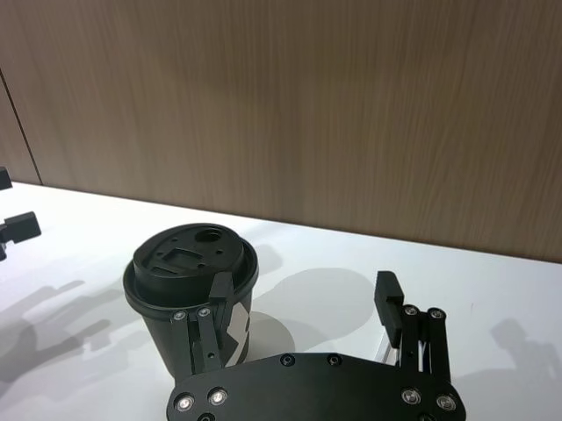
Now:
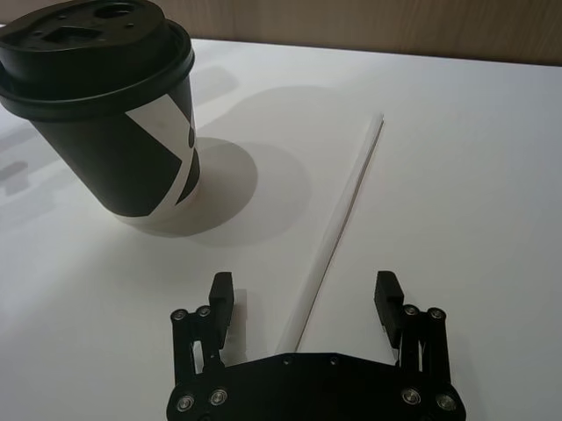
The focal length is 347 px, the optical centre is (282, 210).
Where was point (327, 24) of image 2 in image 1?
[357, 217]
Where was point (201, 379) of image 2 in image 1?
on the gripper
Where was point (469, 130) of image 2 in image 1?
[480, 321]
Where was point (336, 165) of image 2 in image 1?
[362, 348]
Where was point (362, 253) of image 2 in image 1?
out of view
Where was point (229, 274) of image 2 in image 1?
out of view
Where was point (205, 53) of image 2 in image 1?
[257, 231]
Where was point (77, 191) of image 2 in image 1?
[147, 352]
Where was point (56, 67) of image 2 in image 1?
[173, 286]
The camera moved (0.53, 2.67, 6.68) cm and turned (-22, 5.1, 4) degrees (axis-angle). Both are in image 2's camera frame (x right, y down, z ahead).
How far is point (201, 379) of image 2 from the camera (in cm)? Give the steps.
Same point in image 1: it moves with the camera, so can't triangulate
Estimated depth ≈ 10.8 cm
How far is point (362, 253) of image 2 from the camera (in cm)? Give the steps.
Same point in image 1: out of view, so can't triangulate
Estimated depth ≈ 19.6 cm
